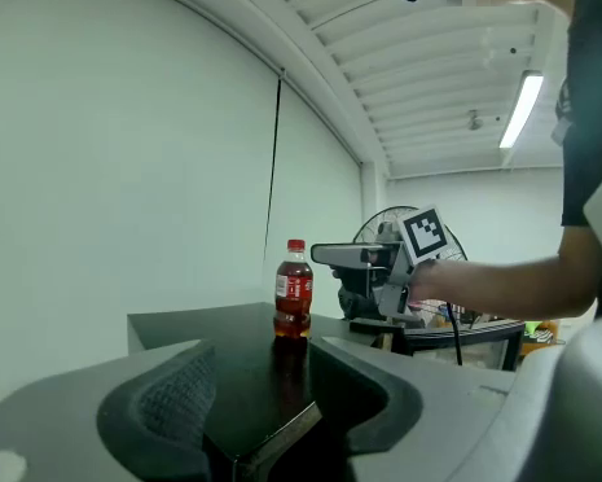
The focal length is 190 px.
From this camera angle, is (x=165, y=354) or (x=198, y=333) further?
(x=198, y=333)

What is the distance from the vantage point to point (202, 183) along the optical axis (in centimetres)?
75.2

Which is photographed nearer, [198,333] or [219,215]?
[198,333]

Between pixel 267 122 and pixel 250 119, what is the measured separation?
0.148 metres

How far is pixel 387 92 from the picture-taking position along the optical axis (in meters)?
1.754

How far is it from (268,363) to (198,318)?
0.206 meters

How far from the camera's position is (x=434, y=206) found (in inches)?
9.67

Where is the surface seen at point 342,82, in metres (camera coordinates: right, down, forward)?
(0.443, -1.490, 1.576)

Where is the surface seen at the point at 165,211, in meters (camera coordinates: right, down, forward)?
(-0.503, -0.113, 0.617)

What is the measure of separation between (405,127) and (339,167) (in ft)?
3.997

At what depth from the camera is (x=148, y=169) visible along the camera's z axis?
55.4 cm

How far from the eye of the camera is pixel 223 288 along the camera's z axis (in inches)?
33.22

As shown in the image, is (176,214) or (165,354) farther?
(176,214)

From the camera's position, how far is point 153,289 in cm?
57.5

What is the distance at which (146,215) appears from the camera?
0.560 meters

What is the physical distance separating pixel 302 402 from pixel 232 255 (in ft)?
2.711

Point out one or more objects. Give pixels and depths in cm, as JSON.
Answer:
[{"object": "bottle", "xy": [291, 290], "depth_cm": 28.8}]

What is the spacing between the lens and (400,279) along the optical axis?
24.5 centimetres
